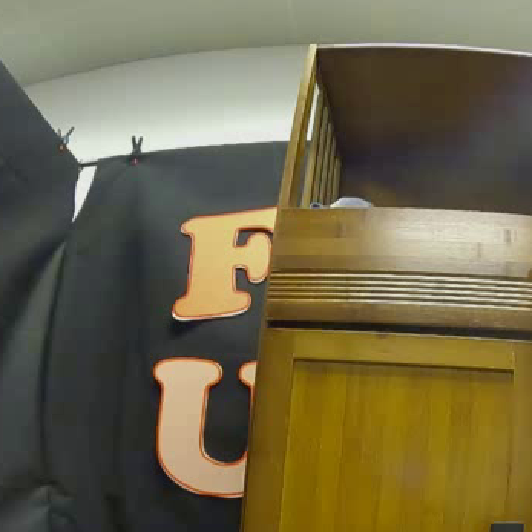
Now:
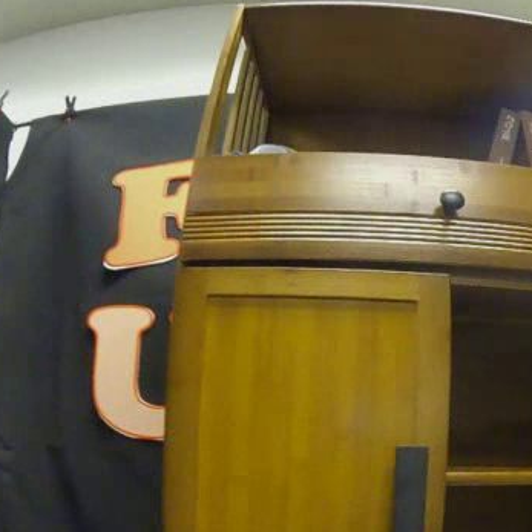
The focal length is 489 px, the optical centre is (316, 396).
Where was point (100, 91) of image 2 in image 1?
[167, 132]
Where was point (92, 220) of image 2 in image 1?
[161, 267]
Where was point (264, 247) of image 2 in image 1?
[354, 309]
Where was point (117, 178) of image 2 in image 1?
[186, 225]
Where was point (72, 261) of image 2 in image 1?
[139, 309]
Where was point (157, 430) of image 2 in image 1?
[225, 489]
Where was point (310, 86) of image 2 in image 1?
[383, 134]
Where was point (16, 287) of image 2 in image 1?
[80, 330]
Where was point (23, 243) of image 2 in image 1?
[88, 285]
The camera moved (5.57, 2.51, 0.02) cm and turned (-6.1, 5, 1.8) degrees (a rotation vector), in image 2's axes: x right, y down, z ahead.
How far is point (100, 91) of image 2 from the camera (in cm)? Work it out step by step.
Same point in image 1: (167, 132)
Lens distortion: too large to triangulate
Depth ≈ 117.4 cm
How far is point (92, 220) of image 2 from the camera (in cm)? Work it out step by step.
Same point in image 1: (161, 267)
Lens distortion: too large to triangulate
Depth ≈ 103.7 cm
